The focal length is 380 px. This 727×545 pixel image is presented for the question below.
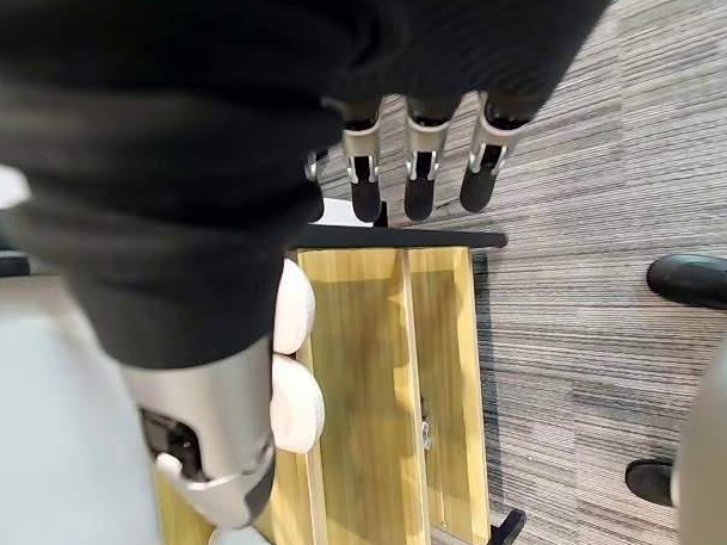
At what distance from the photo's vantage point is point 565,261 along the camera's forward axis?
61.2cm

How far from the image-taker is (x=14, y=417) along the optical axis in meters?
0.346

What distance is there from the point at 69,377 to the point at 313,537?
305 millimetres

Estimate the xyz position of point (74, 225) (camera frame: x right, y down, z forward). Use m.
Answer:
(-0.032, -0.005, 0.041)

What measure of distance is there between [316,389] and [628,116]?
0.567 meters

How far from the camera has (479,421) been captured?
0.629 meters

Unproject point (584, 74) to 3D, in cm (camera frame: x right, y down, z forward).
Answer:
(32.3, -29.0, 58.2)

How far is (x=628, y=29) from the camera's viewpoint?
54.4 centimetres

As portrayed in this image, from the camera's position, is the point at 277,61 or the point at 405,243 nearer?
the point at 277,61

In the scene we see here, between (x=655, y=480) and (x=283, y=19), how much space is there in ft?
2.343

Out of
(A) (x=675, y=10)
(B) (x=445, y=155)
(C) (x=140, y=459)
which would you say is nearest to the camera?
(C) (x=140, y=459)

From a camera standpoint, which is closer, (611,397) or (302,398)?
(302,398)

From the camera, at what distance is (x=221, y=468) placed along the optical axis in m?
0.063

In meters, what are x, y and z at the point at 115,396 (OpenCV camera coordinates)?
(-0.284, 0.142, 0.413)

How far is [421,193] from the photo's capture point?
0.584 feet

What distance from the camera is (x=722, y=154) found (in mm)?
491

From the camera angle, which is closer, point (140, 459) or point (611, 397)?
point (140, 459)

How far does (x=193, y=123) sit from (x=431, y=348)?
64.4 centimetres

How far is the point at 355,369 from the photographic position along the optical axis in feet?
1.726

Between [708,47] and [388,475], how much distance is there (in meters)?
0.685

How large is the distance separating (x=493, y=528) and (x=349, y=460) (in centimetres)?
31.5

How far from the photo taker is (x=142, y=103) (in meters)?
0.038

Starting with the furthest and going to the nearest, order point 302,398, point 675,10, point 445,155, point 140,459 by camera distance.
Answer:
1. point 445,155
2. point 675,10
3. point 140,459
4. point 302,398
